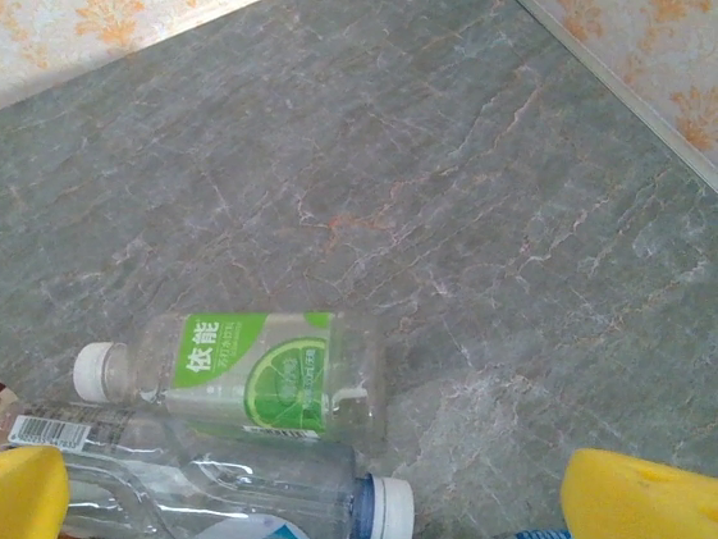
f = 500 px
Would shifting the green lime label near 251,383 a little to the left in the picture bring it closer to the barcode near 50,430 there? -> yes
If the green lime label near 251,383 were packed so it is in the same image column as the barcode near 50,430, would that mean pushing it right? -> no
